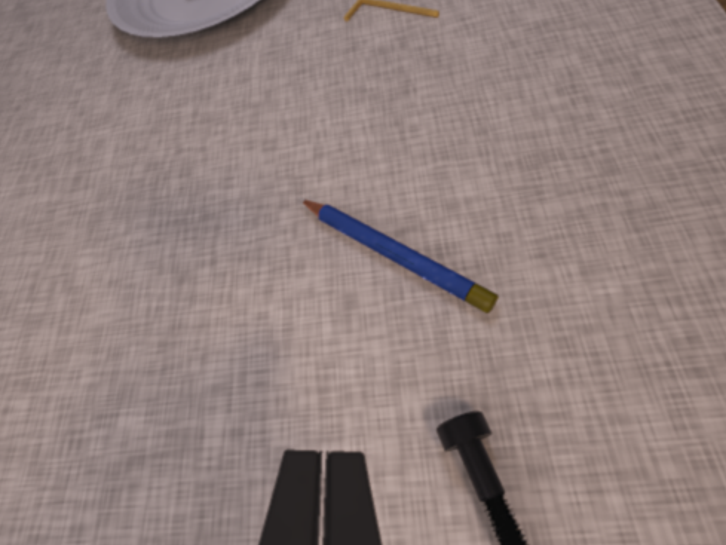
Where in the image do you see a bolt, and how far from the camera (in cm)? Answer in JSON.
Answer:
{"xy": [492, 493], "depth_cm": 18.8}

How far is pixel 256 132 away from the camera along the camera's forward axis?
331mm

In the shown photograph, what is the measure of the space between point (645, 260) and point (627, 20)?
0.627ft

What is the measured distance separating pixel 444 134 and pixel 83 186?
27.3cm

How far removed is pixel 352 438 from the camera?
22.2 centimetres

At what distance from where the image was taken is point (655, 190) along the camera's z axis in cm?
25.8

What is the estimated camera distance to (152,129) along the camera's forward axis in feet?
1.156

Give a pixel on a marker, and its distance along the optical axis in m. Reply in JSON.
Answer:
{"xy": [406, 257], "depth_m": 0.251}

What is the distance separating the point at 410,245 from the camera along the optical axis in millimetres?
266

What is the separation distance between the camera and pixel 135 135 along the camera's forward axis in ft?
1.156

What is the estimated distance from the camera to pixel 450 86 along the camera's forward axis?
320mm

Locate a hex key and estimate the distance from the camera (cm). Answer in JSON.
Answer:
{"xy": [389, 6], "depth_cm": 36.9}

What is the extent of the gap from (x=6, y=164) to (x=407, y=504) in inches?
16.11

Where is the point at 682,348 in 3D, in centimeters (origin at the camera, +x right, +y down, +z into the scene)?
(14.9, 3.5, 21.9)

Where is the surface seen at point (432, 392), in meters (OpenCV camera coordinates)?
(0.034, 0.060, 0.226)

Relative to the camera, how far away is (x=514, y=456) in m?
0.208
